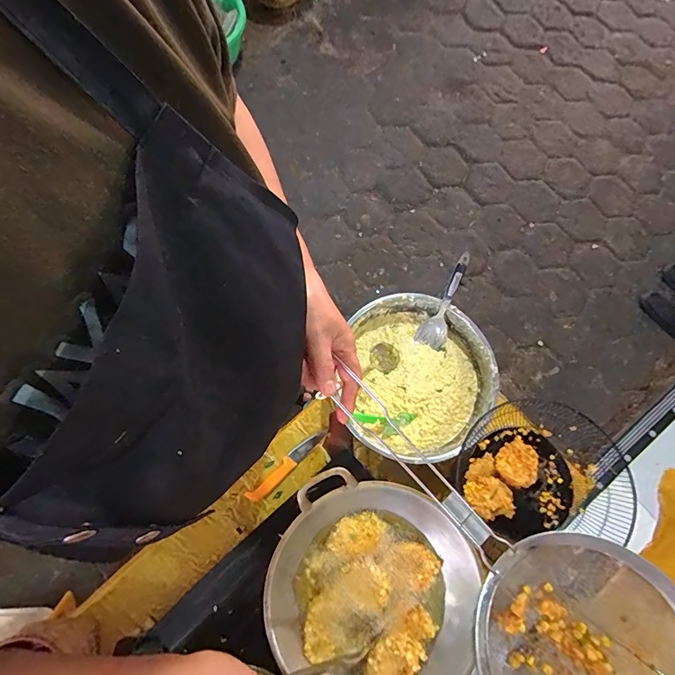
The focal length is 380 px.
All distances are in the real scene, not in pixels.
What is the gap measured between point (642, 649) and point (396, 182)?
1540mm

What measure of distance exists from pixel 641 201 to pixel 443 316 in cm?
129.2

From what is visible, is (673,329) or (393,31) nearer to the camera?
(673,329)

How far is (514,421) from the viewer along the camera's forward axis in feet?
2.85

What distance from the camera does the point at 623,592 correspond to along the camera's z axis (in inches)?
15.61

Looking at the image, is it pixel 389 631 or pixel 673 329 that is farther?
pixel 673 329

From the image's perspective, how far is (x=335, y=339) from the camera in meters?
0.38

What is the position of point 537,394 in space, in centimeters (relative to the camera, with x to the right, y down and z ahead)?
(70.7, 20.3, 135.8)

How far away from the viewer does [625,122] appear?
66.32 inches

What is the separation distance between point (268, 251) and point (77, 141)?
0.12 meters

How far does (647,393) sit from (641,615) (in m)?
1.23

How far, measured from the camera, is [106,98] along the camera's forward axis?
0.514 feet

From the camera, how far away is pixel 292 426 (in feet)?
3.13

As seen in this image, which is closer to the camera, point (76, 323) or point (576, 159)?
point (76, 323)

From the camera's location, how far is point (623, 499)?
2.886 feet

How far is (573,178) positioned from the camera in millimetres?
1588

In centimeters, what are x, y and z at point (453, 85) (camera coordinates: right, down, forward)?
(53.0, -115.1, 175.2)

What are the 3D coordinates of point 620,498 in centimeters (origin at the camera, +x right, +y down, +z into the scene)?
(65.1, 37.1, 88.3)

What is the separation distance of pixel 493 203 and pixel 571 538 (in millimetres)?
1444

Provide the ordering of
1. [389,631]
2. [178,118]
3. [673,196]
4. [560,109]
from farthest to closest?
[560,109] > [673,196] > [389,631] > [178,118]

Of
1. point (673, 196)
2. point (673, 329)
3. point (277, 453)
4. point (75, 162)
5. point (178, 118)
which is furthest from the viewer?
point (673, 196)

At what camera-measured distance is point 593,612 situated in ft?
1.33

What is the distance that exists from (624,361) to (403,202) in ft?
3.30
